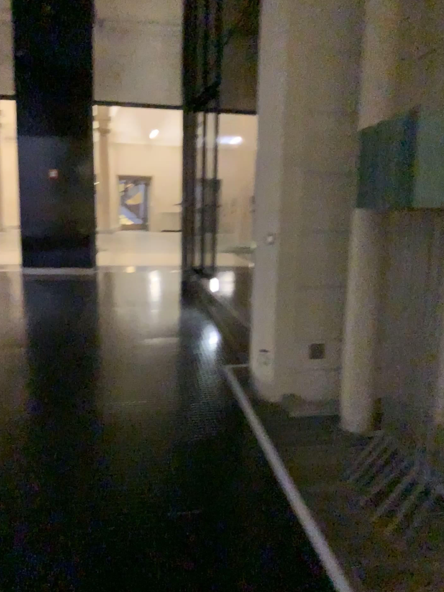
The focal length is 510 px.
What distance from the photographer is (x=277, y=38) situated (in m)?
3.39

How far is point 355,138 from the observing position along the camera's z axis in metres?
3.14

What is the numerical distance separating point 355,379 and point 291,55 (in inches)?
85.7

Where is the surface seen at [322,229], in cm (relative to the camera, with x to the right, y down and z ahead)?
(71, -47, 358)

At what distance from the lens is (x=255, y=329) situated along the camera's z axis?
3768mm

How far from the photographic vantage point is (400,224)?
2919mm

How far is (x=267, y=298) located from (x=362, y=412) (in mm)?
1017

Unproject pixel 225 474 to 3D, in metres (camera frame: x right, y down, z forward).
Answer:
(0.01, 0.88, 2.51)

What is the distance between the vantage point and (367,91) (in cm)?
345

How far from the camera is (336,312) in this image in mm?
3627

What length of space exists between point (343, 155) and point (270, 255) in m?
0.83

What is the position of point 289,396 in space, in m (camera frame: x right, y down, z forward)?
(0.49, 0.73, 3.71)

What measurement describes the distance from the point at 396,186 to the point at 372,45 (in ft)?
5.70

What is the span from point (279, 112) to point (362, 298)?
4.67ft

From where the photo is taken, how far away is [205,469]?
8.34 feet

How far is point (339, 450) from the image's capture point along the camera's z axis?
296 centimetres

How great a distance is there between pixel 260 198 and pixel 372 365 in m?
1.39

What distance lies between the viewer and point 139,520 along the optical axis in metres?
2.10
